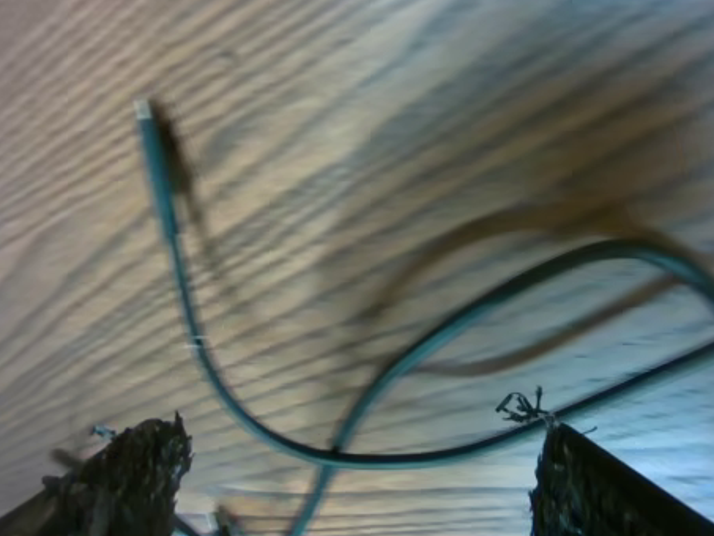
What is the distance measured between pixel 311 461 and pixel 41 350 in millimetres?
131

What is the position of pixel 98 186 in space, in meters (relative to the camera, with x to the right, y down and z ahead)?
(-0.089, -0.028, 0.176)

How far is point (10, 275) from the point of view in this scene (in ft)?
0.70

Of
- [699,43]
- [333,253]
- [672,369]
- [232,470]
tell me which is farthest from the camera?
[232,470]

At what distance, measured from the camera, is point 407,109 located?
0.13m

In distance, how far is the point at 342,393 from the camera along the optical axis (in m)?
0.17

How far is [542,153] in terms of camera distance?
0.12 meters

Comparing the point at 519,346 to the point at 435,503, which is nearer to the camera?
the point at 519,346

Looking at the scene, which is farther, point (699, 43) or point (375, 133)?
point (375, 133)

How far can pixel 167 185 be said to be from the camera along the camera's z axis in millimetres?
163

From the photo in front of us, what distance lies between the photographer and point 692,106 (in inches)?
4.06

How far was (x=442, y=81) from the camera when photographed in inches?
4.76

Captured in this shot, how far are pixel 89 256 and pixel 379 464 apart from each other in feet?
0.42

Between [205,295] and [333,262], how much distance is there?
0.168 ft

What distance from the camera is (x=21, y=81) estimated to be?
0.17 metres

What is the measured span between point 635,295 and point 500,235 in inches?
1.36

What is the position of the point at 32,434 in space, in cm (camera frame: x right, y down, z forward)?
(-15.6, 8.0, 24.8)

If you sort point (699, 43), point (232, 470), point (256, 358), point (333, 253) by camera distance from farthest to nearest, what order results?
point (232, 470)
point (256, 358)
point (333, 253)
point (699, 43)

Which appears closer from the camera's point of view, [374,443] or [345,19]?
[345,19]

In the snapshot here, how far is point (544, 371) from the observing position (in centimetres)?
13.6

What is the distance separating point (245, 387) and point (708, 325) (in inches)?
5.51

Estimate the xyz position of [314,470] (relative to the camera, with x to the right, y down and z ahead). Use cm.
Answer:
(-1.5, 7.2, 18.2)
